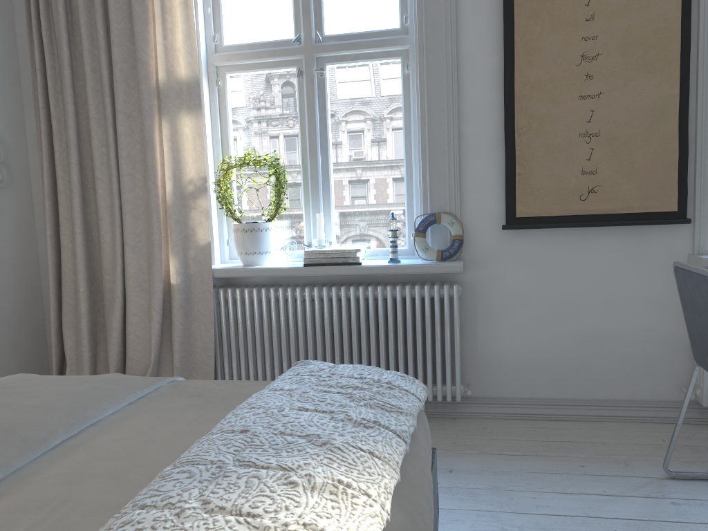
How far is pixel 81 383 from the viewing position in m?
1.63

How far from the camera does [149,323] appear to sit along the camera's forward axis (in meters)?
2.93

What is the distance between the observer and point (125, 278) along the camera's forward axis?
292 centimetres

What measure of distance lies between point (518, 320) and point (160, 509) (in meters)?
2.26

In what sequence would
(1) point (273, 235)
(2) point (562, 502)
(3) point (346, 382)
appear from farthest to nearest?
(1) point (273, 235) > (2) point (562, 502) > (3) point (346, 382)

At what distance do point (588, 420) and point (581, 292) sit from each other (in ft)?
1.93

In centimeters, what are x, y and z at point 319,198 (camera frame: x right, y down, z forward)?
(-17, -39, 305)

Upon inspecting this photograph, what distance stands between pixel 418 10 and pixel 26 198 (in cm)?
222

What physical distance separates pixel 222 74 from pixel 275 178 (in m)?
0.63

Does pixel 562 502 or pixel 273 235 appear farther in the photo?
pixel 273 235

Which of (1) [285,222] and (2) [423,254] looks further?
(1) [285,222]

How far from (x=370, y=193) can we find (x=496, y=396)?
45.6 inches

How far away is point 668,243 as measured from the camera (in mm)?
2698

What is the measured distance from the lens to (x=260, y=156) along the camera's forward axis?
3001 millimetres

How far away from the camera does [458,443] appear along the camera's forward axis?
2.61 m

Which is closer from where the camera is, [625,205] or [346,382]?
[346,382]

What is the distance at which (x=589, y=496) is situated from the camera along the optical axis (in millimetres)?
2103

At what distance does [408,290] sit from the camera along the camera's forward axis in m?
2.80

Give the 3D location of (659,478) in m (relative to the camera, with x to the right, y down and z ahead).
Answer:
(1.10, 0.73, 2.21)

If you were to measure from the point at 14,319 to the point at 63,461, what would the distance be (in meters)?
2.27

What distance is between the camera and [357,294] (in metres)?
2.88

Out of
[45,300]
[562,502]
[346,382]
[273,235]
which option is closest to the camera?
[346,382]

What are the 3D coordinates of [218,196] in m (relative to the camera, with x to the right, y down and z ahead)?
(-0.66, -0.39, 3.00)
